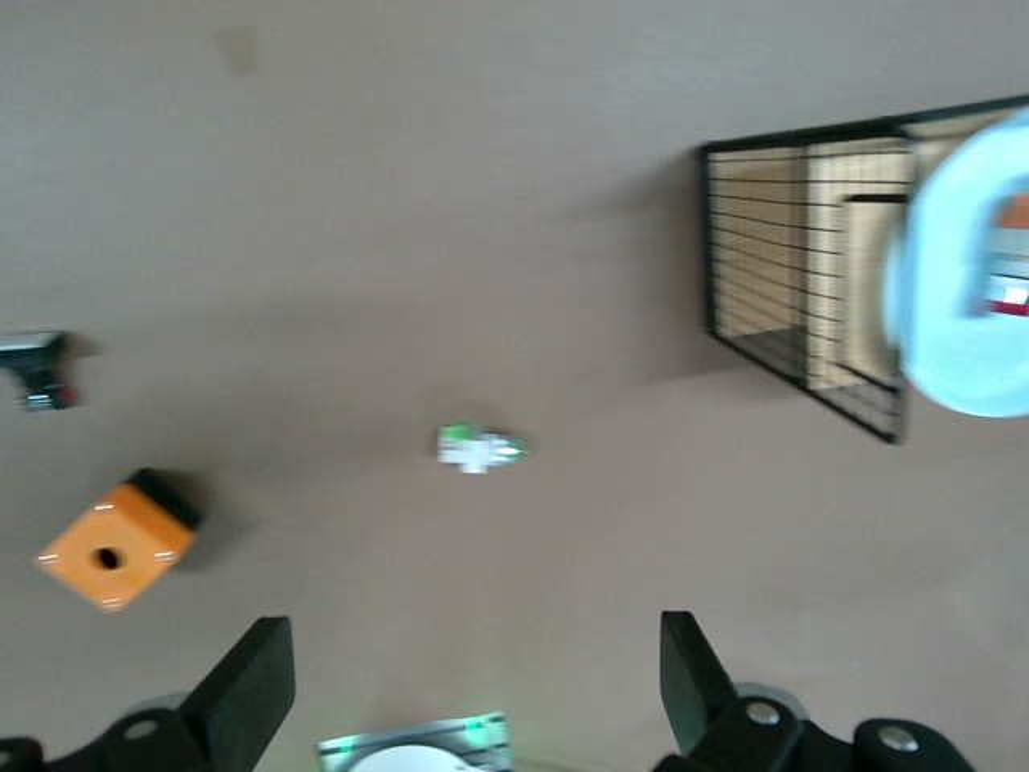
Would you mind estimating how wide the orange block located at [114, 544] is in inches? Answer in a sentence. The width of the orange block located at [114, 544] is 2.9 in.
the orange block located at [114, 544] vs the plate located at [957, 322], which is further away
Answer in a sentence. Comparing the plate located at [957, 322] and the orange block located at [114, 544], the more distant object is the orange block.
